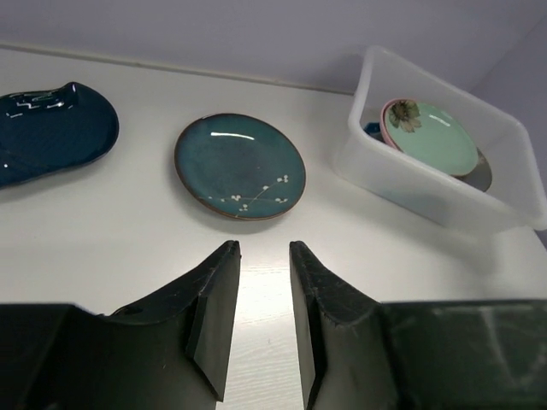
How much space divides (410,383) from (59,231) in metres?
0.473

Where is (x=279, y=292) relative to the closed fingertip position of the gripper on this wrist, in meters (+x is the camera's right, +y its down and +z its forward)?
(0.011, 0.098, 0.314)

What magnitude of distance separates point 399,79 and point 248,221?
465mm

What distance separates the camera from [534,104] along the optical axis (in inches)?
29.57

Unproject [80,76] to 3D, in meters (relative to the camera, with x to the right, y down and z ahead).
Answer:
(-0.323, -0.221, 0.548)

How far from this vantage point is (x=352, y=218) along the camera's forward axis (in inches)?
22.83

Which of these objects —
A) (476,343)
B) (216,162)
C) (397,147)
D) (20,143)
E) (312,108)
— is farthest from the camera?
(312,108)

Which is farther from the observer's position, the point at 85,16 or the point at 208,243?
the point at 85,16

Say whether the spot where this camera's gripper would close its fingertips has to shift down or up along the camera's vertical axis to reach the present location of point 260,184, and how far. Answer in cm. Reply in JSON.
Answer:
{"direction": "up", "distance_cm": 5.7}

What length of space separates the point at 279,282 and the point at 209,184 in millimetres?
179

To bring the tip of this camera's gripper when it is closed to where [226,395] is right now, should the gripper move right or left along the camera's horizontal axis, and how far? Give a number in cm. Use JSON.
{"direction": "left", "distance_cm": 5.0}

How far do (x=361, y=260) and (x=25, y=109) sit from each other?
1.759ft

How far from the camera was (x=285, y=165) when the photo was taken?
570 millimetres

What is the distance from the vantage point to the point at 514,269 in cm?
64.9

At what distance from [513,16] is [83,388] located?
3.170 feet

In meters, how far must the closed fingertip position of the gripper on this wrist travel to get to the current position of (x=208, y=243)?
0.331

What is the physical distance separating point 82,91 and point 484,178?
0.706m

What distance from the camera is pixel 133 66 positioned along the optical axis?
0.602m

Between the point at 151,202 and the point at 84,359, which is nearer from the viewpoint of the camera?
the point at 84,359

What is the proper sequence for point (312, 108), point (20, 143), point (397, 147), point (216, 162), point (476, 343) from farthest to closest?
point (312, 108) > point (397, 147) > point (216, 162) > point (20, 143) > point (476, 343)

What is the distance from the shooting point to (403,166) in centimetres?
52.6

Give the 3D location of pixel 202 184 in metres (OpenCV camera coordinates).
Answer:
(-0.109, -0.037, 0.499)

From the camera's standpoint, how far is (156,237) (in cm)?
44.8

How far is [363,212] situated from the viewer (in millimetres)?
596

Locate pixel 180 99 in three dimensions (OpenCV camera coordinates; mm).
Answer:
(-170, -197, 594)

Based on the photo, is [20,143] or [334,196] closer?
[20,143]

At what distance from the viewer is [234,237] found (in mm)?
486
